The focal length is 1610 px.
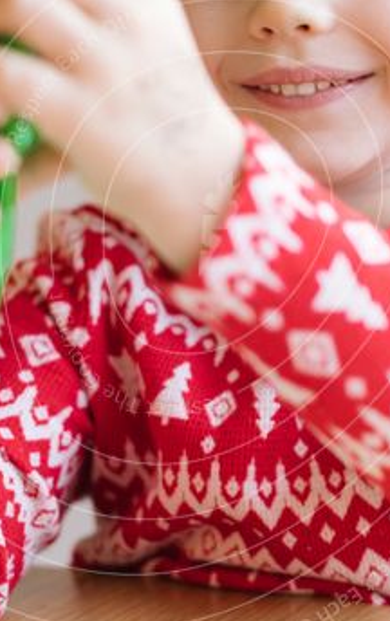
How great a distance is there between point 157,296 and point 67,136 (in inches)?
10.5

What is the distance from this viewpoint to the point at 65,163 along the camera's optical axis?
40cm

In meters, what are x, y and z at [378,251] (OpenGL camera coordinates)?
(0.05, 0.02, -0.41)

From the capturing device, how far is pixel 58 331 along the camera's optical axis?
620 mm

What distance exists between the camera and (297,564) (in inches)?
23.0

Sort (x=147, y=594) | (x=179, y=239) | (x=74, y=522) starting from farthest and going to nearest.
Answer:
(x=74, y=522) → (x=147, y=594) → (x=179, y=239)

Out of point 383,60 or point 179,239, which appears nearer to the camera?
point 179,239

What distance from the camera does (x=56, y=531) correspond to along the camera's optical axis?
615mm

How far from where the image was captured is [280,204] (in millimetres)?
383

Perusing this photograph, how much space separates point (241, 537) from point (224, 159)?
0.25m

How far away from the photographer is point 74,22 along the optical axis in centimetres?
35

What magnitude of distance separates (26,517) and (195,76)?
25cm

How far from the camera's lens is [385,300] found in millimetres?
413

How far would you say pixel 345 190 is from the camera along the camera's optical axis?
2.12 feet

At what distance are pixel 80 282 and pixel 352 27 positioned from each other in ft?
0.47

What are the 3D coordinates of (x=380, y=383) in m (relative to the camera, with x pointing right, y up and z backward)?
(0.05, -0.02, -0.41)

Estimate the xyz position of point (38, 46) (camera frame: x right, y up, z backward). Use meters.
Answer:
(-0.03, 0.06, -0.35)

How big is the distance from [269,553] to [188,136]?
0.25 meters

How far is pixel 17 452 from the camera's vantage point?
584 millimetres

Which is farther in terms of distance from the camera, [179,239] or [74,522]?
[74,522]

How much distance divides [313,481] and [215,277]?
24cm

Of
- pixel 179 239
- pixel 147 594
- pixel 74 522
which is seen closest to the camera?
pixel 179 239

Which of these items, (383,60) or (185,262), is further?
(383,60)
